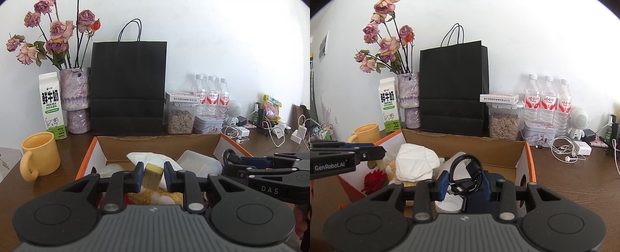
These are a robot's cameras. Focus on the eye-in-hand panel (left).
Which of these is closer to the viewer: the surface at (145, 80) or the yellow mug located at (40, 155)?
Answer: The yellow mug located at (40, 155)
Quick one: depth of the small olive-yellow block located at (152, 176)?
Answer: ~0.13 m
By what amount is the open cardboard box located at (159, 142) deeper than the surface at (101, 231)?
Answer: ~0.30 m
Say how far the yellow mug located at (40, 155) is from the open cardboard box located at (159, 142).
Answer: ~0.28 m
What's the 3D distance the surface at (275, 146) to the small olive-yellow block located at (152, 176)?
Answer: ~0.60 m
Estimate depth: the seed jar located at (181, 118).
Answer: ~0.50 m
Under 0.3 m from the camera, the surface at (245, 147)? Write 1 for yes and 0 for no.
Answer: 0
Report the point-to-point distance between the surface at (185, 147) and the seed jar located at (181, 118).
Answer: ~0.17 m
